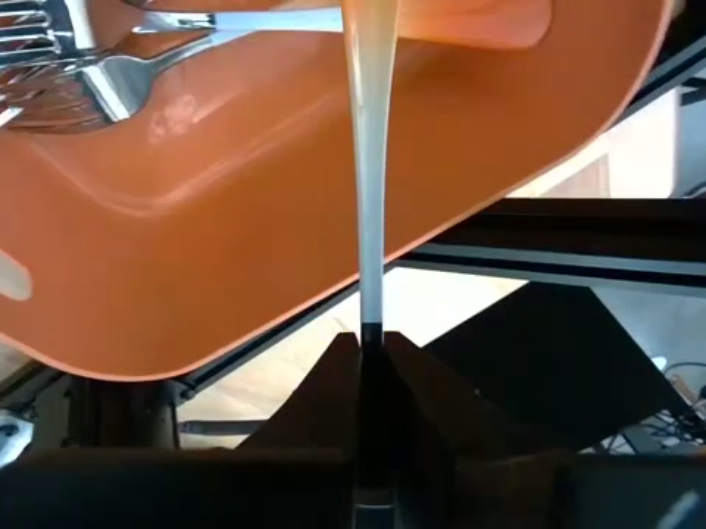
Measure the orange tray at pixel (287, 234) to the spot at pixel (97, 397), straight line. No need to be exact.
Roughly 12cm.
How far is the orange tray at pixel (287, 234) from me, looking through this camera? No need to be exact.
Roughly 18cm.
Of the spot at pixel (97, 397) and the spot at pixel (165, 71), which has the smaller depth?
The spot at pixel (165, 71).
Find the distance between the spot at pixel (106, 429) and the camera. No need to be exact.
Roughly 20cm.
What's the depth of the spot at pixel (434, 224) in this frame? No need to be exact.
Roughly 16cm.
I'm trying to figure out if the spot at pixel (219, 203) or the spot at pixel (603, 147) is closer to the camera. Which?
The spot at pixel (219, 203).
